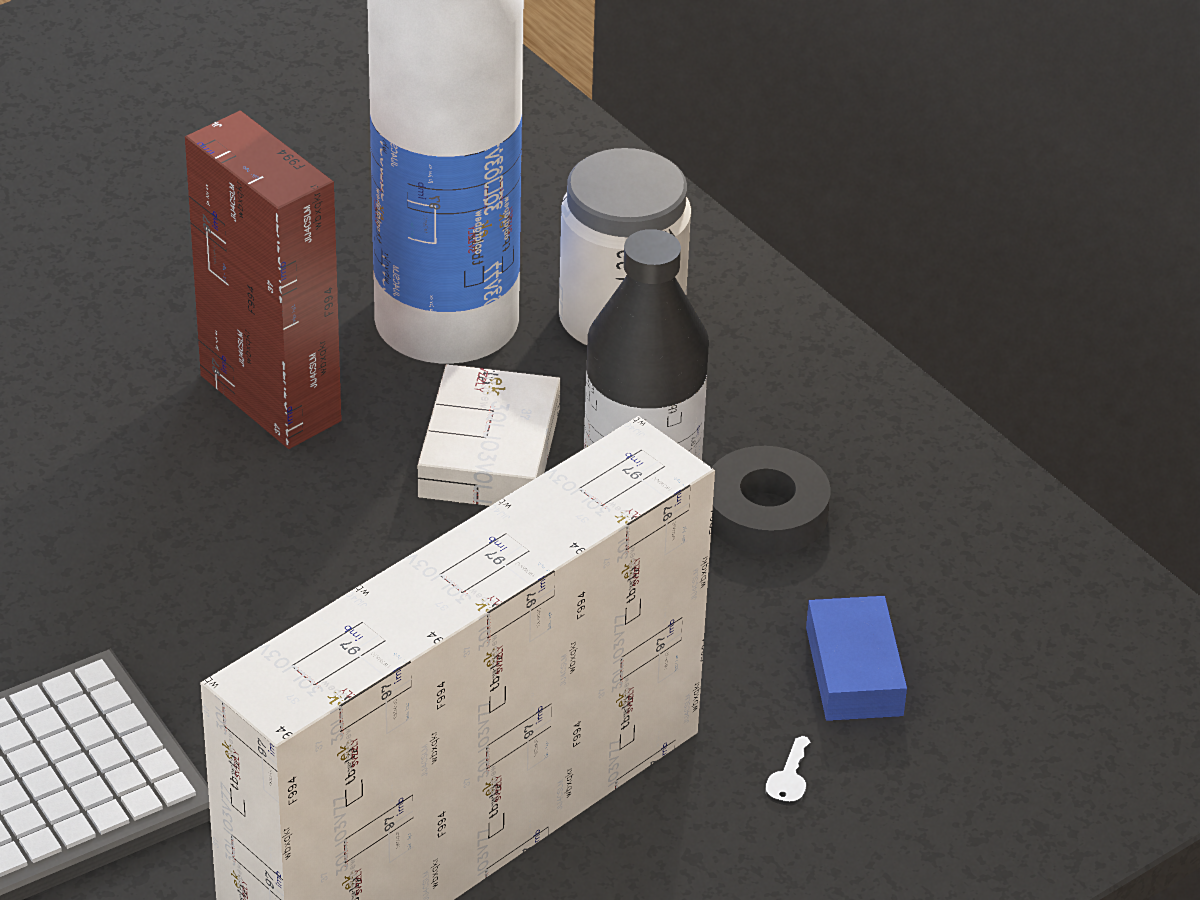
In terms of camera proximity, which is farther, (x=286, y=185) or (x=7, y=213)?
(x=7, y=213)

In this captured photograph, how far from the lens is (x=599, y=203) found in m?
2.013

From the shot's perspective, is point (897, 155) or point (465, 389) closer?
point (465, 389)

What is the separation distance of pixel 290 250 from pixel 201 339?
14.1cm

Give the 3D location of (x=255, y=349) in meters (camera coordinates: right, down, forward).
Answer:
(-0.198, -0.058, 1.979)

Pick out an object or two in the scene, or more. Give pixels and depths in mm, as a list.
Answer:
- key (789,777): 1816 mm

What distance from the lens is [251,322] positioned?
1968 millimetres

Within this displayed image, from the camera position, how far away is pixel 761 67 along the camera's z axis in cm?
255.5

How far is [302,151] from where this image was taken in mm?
2217

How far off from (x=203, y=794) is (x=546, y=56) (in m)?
2.008

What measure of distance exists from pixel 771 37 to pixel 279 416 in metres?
0.682

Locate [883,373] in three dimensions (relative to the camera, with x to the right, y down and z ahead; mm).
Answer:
(170, -46, 2068)

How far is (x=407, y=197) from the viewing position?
78.24 inches

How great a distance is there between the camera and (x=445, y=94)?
6.338 ft

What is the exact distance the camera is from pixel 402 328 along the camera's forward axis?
2056 mm

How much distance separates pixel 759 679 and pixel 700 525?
0.557ft

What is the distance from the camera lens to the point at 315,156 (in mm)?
2213

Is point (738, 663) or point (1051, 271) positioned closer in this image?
point (738, 663)
